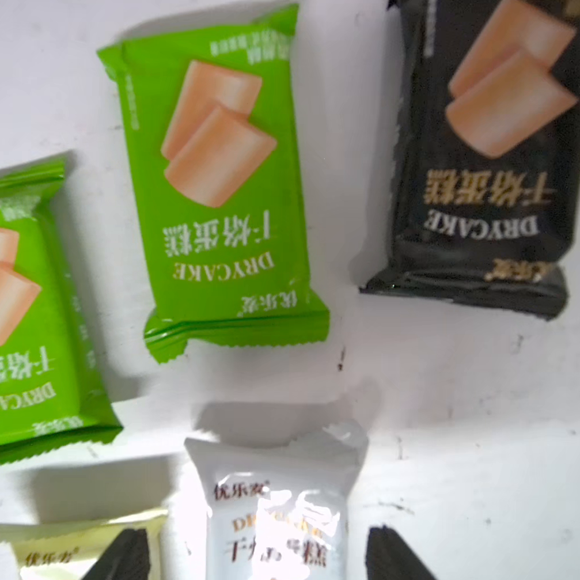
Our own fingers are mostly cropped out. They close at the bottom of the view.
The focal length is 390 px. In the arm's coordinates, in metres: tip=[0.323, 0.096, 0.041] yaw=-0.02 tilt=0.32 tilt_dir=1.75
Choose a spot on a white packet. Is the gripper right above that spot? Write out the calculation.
White packet: pixel (277, 492)
Going straight down, the gripper lands at: (258, 503)
Offset right in the image ≈ 0.005 m
Offset up in the image ≈ 0.003 m
Image right, in the arm's axes = (cos(yaw), sin(yaw)) = (cos(-0.02), sin(-0.02)) = (1.000, -0.020)
Image up, in the arm's axes = (-sin(yaw), cos(yaw)) = (0.020, 1.000)
Move = offset right × image right + offset up × image up = 0.005 × (1.000, -0.020) + 0.003 × (0.020, 1.000) = (0.005, 0.003) m
Target = tip + move = (0.323, 0.096) + (0.005, 0.003) = (0.328, 0.099) m
Distance to move = √(0.005² + 0.003²) = 0.006 m
Lined up (within 0.02 m)? 0.006 < 0.02, so yes
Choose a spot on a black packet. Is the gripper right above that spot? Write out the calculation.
Black packet: pixel (492, 141)
Going straight down, the gripper lands at: (258, 503)
Offset right in the image ≈ 0.055 m
Offset up in the image ≈ 0.091 m
Image right, in the arm's axes = (cos(yaw), sin(yaw)) = (cos(-0.02), sin(-0.02)) = (1.000, -0.020)
Image up, in the arm's axes = (-sin(yaw), cos(yaw)) = (0.020, 1.000)
Move = offset right × image right + offset up × image up = 0.055 × (1.000, -0.020) + 0.091 × (0.020, 1.000) = (0.057, 0.090) m
Target = tip + move = (0.323, 0.096) + (0.057, 0.090) = (0.380, 0.186) m
Distance to move = √(0.057² + 0.090²) = 0.107 m
Lined up (within 0.02 m)? 0.107 ≥ 0.02, so no
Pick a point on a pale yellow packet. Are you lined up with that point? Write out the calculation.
Pale yellow packet: pixel (58, 550)
Going straight down, the gripper lands at: (258, 503)
Offset right in the image ≈ -0.063 m
Offset up in the image ≈ -0.018 m
Image right, in the arm's axes = (cos(yaw), sin(yaw)) = (cos(-0.02), sin(-0.02)) = (1.000, -0.020)
Image up, in the arm's axes = (-sin(yaw), cos(yaw)) = (0.020, 1.000)
Move = offset right × image right + offset up × image up = -0.063 × (1.000, -0.020) + (-0.018) × (0.020, 1.000) = (-0.063, -0.017) m
Target = tip + move = (0.323, 0.096) + (-0.063, -0.017) = (0.260, 0.079) m
Distance to move = √((-0.063)² + (-0.017)²) = 0.065 m
Lined up (within 0.02 m)? 0.065 ≥ 0.02, so no
